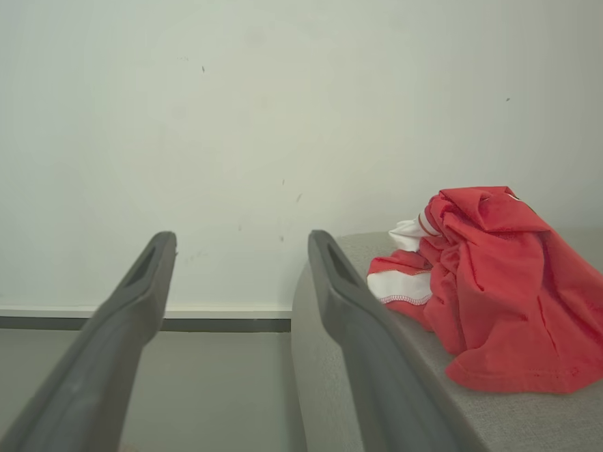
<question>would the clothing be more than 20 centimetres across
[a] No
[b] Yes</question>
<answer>a</answer>
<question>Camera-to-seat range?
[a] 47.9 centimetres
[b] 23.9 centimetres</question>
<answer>b</answer>
